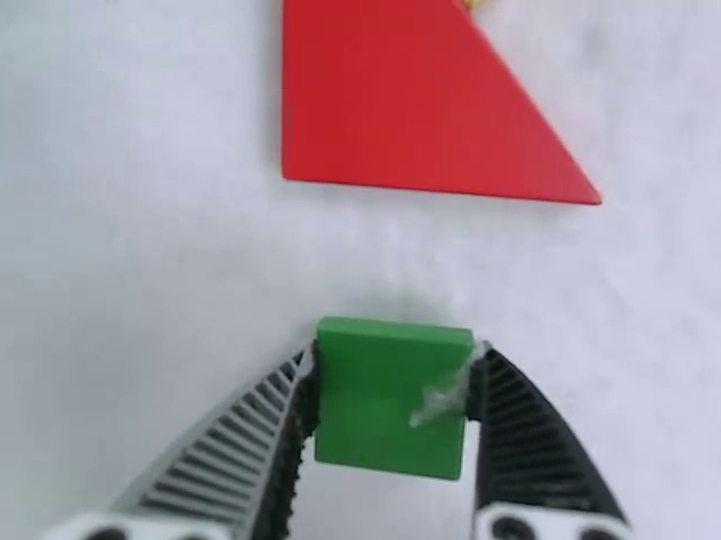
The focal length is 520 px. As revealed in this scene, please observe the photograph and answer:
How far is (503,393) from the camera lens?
11.2cm

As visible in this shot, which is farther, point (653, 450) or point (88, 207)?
point (653, 450)

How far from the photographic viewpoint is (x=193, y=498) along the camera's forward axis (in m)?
0.084

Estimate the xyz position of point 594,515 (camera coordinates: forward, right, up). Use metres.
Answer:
(0.080, 0.036, -0.037)

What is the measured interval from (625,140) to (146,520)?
11.1 cm

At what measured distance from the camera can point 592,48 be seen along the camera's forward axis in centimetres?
10.1

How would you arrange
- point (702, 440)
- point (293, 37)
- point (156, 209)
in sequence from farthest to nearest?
point (702, 440)
point (156, 209)
point (293, 37)

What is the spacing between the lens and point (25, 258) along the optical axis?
0.125 metres

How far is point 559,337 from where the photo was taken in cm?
12.9

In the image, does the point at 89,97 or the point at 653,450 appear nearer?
the point at 89,97

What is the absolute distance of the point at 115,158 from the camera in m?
0.114

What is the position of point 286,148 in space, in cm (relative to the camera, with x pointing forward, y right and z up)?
(10.4, -1.5, 2.5)

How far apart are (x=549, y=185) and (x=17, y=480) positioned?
17.0cm

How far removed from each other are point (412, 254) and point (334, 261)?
0.060 feet

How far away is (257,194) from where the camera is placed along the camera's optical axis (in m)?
0.117

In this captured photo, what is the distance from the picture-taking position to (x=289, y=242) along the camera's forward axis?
0.121 meters

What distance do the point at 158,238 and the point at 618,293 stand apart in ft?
0.358
